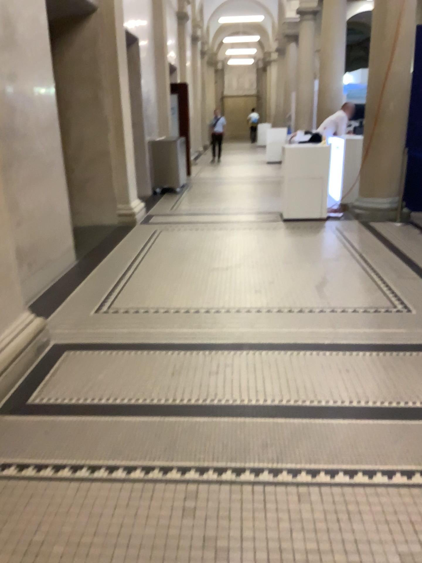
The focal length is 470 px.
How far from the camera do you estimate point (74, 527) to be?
1750 mm

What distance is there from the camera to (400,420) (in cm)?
231

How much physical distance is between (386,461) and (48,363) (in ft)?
6.53

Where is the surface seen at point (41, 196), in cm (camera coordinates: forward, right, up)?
(415, -147, 70)

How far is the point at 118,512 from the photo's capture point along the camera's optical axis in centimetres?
180

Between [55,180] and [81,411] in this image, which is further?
[55,180]

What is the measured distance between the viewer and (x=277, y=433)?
2.23m

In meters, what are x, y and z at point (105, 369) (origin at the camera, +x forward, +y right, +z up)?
(2.85, -0.63, -0.57)

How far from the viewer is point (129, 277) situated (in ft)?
14.6

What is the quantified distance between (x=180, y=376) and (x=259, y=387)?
47 centimetres

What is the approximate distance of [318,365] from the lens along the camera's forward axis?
2.85 metres

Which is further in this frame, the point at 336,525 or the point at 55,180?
the point at 55,180

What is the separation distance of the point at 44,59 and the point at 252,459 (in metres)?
3.79

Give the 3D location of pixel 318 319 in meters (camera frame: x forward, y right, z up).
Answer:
(3.47, 0.80, -0.32)

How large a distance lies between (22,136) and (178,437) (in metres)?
2.75

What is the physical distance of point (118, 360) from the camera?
296 cm

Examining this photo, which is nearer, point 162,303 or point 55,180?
point 162,303

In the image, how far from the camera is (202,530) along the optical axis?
1751mm

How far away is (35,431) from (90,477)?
48cm

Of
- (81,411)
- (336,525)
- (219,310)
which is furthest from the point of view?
(219,310)

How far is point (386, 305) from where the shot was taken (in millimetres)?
3668

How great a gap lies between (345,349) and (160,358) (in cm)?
118

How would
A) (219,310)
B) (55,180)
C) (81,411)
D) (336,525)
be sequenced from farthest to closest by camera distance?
(55,180) > (219,310) > (81,411) > (336,525)
